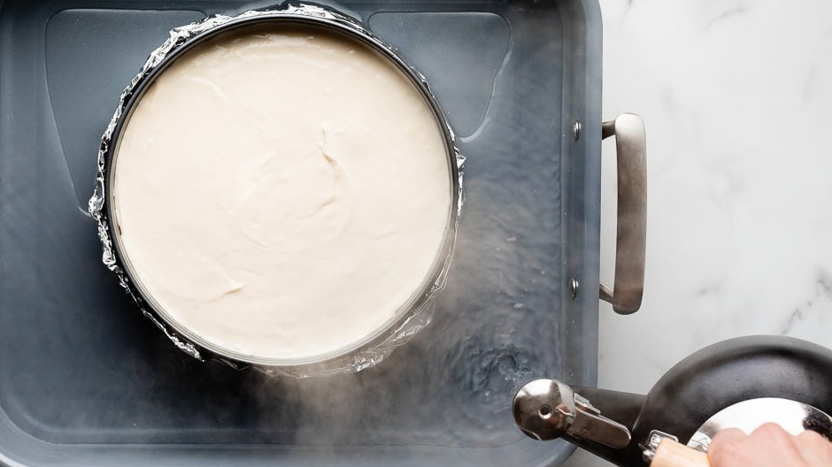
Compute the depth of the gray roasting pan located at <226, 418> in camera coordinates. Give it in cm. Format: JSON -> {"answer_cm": 81.0}
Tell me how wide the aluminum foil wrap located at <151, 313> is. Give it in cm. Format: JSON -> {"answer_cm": 24.3}
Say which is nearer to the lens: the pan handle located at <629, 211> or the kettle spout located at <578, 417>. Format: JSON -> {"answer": "kettle spout"}
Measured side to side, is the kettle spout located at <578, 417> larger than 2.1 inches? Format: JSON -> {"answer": false}
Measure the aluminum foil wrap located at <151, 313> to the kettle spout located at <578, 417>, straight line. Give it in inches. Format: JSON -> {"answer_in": 10.6}
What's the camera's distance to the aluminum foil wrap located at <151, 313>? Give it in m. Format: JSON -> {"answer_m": 0.757}
